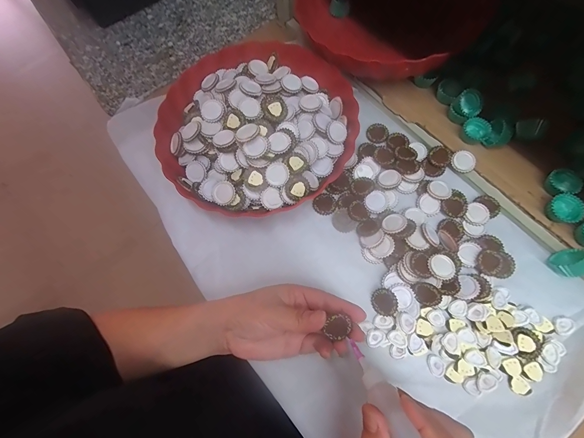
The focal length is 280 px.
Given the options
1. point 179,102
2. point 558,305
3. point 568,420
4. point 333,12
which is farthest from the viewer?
point 333,12

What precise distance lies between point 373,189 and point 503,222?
15.2 centimetres

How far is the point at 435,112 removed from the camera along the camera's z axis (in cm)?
37.2

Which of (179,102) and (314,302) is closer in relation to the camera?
(314,302)

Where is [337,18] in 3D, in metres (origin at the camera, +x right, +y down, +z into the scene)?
(0.068, -0.301, 0.426)

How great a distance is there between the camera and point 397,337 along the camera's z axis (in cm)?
29.2

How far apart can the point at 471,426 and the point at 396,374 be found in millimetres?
75

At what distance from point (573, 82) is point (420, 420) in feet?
1.429

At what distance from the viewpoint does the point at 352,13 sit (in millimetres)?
425

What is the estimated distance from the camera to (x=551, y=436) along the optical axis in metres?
0.251

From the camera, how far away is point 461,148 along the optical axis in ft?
1.153

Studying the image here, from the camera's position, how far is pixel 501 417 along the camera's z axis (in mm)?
263

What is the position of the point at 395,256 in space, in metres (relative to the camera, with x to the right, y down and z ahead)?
(0.115, 0.041, 0.314)

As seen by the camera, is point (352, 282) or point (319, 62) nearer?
point (352, 282)

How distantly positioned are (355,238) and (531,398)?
0.720ft

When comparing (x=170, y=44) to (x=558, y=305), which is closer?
(x=558, y=305)

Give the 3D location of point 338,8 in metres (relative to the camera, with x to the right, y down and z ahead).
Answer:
(0.070, -0.313, 0.422)

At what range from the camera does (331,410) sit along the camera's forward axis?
0.901ft

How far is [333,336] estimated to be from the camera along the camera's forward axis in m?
0.261

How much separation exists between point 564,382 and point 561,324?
0.178 ft

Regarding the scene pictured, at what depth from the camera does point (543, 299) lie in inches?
11.67

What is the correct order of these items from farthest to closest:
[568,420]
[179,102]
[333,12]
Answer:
[333,12], [179,102], [568,420]

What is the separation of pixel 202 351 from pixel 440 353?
242 mm
